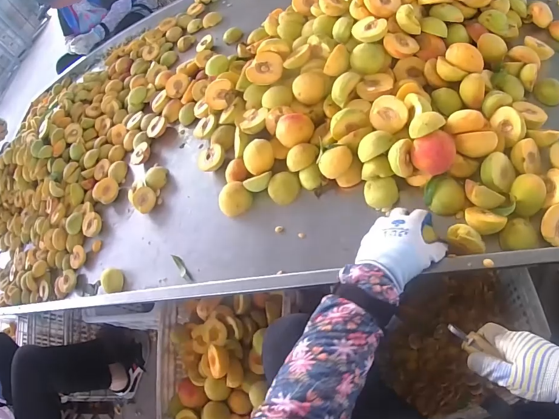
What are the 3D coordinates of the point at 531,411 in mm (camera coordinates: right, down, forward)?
(332, 272, 365)

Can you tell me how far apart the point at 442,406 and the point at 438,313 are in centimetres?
22.8

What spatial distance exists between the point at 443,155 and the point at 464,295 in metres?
0.466

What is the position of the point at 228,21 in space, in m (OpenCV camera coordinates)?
(-0.197, -0.581, 1.056)

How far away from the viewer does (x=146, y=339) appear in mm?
1155

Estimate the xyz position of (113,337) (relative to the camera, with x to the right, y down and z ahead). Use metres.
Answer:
(-0.639, 0.419, 1.225)

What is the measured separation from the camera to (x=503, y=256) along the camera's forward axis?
1.416ft

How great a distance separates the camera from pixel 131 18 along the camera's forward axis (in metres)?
1.543

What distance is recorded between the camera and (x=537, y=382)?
0.269 metres

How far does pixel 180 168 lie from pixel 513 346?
74.9 cm

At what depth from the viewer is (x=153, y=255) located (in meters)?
0.760

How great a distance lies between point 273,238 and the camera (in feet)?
2.102

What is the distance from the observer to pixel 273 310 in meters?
0.788

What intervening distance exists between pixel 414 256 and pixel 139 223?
0.630 meters

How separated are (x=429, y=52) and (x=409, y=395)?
75.0 centimetres

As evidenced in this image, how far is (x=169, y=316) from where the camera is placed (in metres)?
0.868

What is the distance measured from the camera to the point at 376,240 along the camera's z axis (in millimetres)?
458
